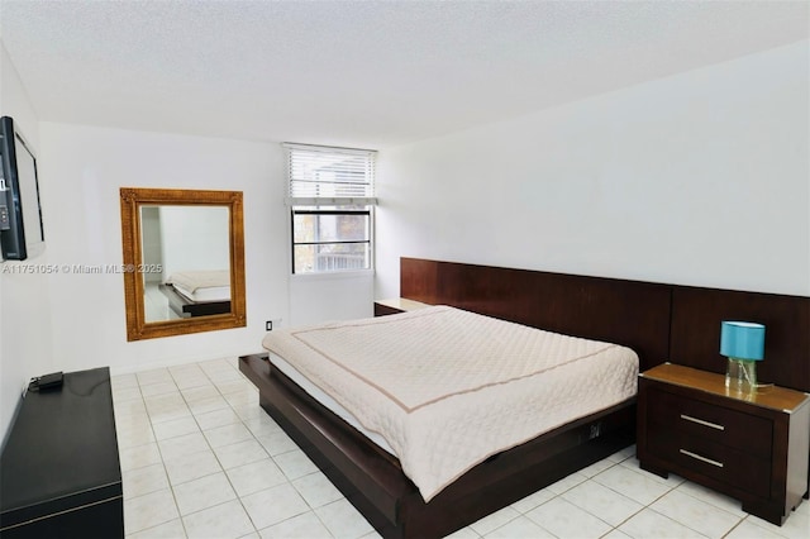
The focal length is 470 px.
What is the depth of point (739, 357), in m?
2.56
